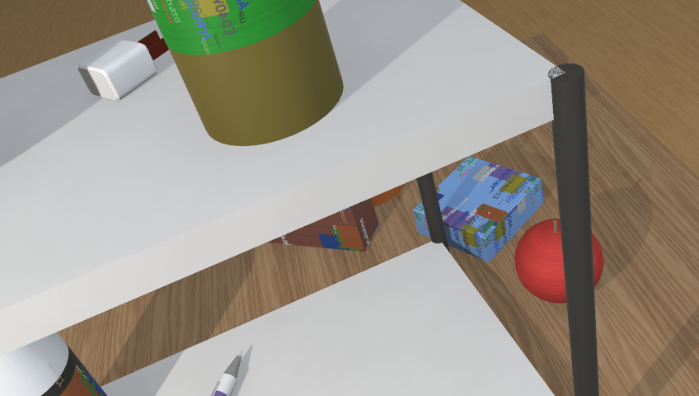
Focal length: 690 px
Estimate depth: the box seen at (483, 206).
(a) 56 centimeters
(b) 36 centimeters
a
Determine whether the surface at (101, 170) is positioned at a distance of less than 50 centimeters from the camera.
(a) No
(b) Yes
b
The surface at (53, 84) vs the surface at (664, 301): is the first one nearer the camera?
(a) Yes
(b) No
a
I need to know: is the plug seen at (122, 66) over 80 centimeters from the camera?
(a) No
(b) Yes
a
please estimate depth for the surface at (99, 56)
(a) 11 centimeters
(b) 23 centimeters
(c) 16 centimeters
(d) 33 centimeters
d
